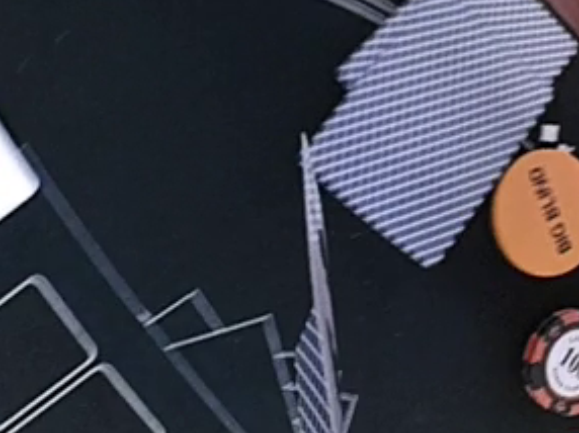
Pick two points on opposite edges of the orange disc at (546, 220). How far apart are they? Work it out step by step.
Real size ≈ 4.8 cm
Edges: (546, 150), (546, 276)
Size in pixels = 276 - 150 = 126 px
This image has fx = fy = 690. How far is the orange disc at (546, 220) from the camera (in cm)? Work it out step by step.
Distance = focal length × real size / size in pixels = 690 × 4.8 / 126 = 26.3 cm
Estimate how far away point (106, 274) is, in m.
0.21
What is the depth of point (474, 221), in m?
0.25
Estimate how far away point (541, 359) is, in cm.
23.4
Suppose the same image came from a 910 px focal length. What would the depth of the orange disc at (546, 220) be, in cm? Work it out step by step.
Distance = focal length × real size / size in pixels = 910 × 4.8 / 126 = 34.7 cm
